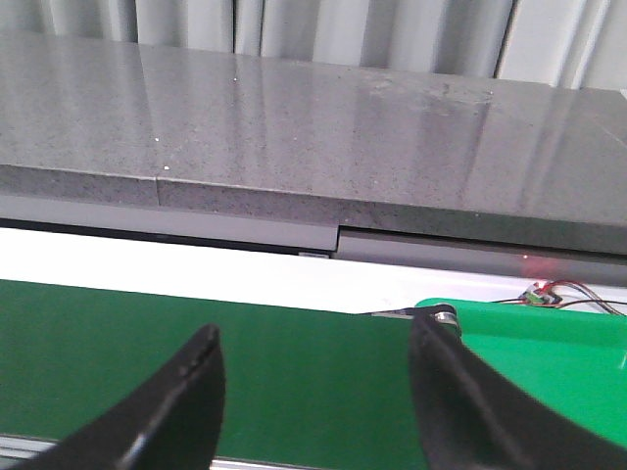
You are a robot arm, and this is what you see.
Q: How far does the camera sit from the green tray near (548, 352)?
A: 494 mm
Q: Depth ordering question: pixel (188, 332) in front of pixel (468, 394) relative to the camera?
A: no
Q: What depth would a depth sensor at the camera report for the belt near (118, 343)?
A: 385 mm
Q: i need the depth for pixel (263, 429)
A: 330 mm
